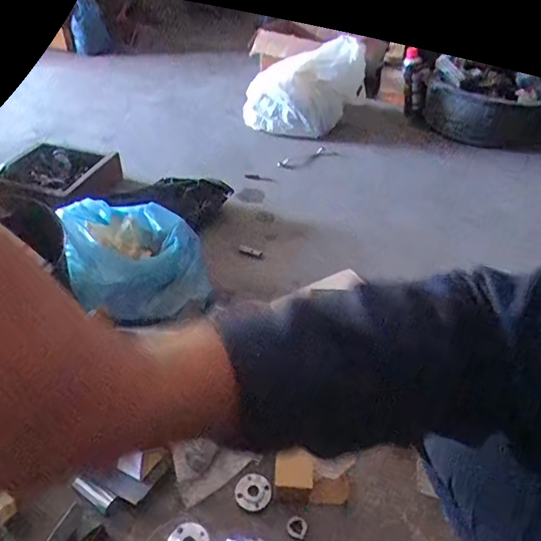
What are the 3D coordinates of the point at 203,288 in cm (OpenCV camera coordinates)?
(-13.5, 3.7, 96.1)

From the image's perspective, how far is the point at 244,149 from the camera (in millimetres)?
1527

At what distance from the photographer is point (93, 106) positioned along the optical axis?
165.0 centimetres

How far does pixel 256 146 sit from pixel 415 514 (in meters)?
1.14

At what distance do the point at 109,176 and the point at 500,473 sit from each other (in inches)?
47.03

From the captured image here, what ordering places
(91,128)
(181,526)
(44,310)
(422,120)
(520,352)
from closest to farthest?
(44,310), (520,352), (181,526), (91,128), (422,120)

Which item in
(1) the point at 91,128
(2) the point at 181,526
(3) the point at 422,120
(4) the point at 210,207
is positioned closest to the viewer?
(2) the point at 181,526

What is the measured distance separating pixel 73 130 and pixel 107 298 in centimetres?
83.9

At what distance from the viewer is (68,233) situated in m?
0.83

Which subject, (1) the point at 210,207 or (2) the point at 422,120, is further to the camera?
(2) the point at 422,120

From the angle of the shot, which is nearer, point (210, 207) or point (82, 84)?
point (210, 207)

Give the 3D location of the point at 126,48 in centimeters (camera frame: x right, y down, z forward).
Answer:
(-64.6, -99.6, 212.3)

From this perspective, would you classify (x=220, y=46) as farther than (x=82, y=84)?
Yes

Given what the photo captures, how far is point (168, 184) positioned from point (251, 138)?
1.258ft

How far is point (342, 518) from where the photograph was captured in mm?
680

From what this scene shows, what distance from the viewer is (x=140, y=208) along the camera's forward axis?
971 mm

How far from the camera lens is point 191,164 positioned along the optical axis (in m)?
1.64

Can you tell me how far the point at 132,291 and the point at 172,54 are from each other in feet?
5.21

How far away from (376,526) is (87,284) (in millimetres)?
617

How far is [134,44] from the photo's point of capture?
2116mm

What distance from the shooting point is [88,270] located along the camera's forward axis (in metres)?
0.84

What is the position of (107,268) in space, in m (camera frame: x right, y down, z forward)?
(-0.289, -0.004, 0.843)

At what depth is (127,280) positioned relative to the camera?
0.87 m
